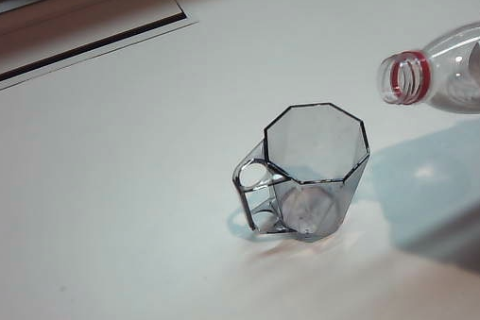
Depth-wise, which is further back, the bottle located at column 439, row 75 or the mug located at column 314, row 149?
I think the mug.

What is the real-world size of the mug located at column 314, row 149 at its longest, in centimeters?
About 12.5 cm, I think.

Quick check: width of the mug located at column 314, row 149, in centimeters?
Somewhere near 8.7 cm.

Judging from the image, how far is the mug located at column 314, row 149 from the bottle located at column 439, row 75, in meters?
Estimated: 0.132 m.

